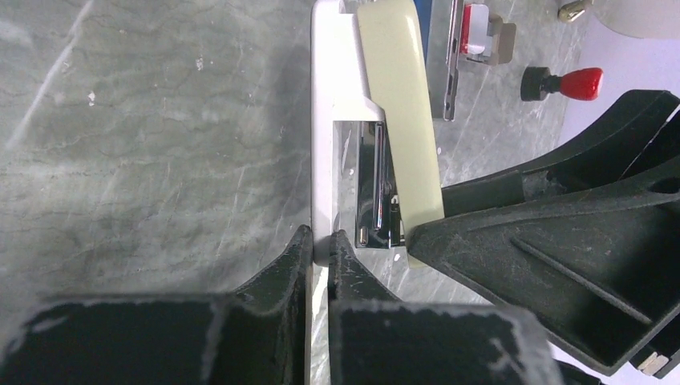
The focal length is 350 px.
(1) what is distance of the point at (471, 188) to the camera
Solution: 0.156 m
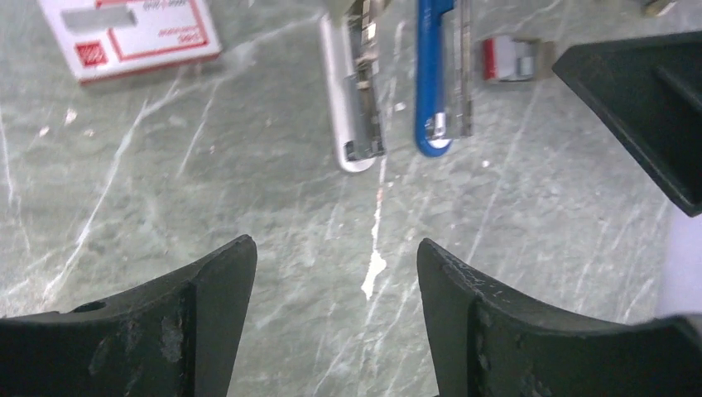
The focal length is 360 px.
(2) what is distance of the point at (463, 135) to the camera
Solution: 0.262 m
